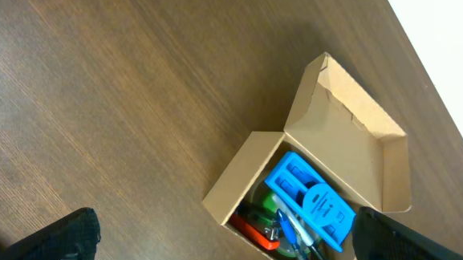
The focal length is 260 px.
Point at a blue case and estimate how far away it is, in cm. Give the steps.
Location: (295, 182)
Edges: (300, 215), (329, 186)
Size in pixels = sqrt((329 - 300)^2 + (215 - 186)^2) = 41 px
Physical size ≈ 5.3 cm
Depth = focal length * physical size / size in pixels = 260 * 5.3 / 41 = 33.6 cm
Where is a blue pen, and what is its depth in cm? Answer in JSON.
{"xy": [302, 256], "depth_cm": 34.4}
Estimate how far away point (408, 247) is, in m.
0.07
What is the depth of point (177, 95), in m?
0.38
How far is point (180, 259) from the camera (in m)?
0.38
